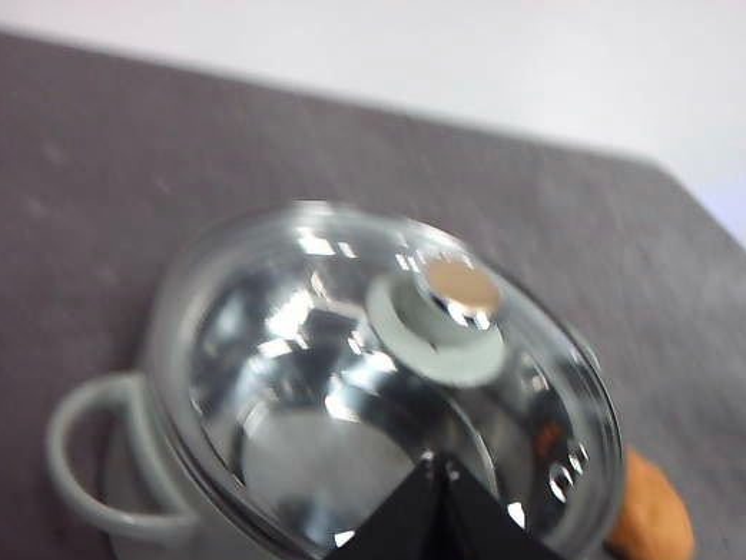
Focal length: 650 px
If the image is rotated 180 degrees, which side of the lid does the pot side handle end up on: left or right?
right
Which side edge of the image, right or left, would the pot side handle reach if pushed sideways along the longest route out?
right
